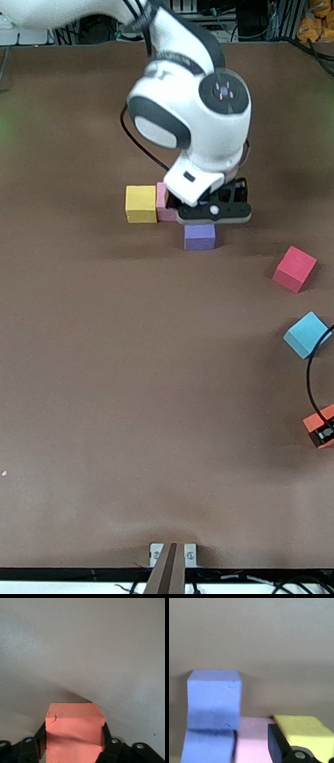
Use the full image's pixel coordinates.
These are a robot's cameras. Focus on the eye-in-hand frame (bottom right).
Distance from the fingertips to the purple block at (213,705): 57 mm.
